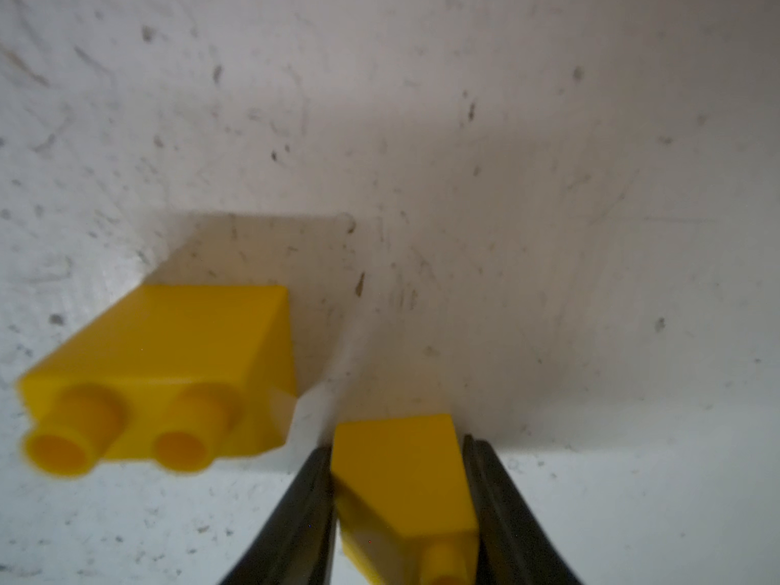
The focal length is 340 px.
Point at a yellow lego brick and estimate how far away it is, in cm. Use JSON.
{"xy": [410, 532], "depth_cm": 7.0}
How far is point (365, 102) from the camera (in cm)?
6.7
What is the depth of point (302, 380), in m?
0.089
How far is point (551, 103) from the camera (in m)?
0.070
